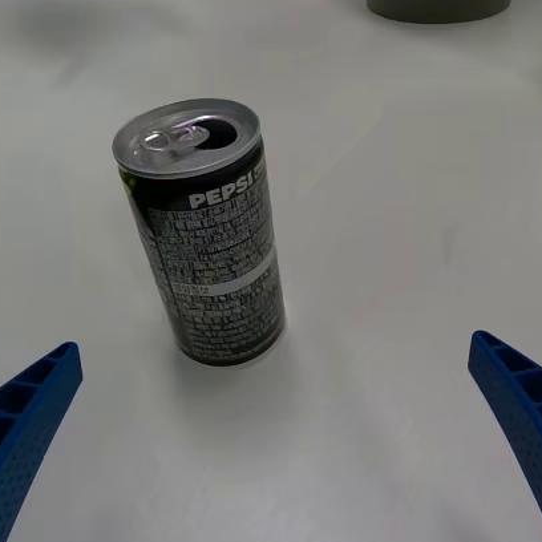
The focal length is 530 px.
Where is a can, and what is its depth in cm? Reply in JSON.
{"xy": [198, 193], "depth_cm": 16.7}
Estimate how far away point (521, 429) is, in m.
0.114
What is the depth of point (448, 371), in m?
0.215
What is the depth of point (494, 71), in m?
0.431
